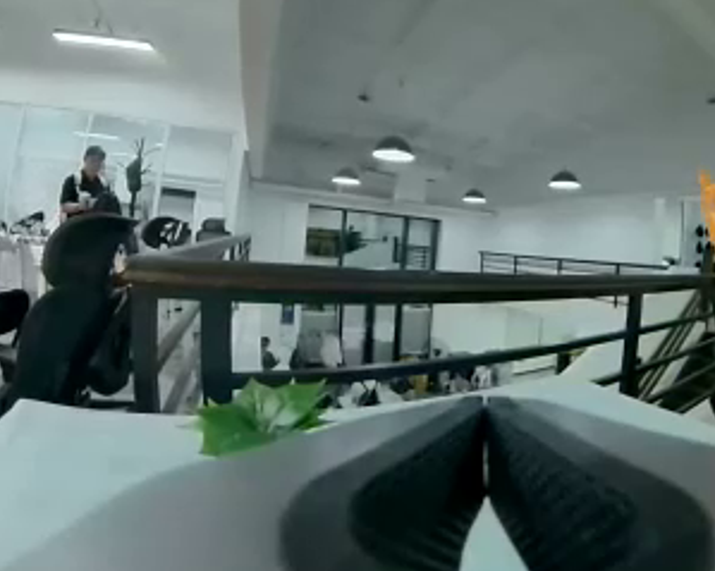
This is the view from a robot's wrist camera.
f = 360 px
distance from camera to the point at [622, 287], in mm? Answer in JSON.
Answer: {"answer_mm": 1058}
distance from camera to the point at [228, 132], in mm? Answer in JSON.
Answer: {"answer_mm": 4654}
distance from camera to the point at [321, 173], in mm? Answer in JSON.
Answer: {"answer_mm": 6292}
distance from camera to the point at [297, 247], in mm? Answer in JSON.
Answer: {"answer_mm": 6416}
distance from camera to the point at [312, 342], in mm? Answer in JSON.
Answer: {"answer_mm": 7413}
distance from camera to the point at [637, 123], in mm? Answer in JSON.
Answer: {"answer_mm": 4047}
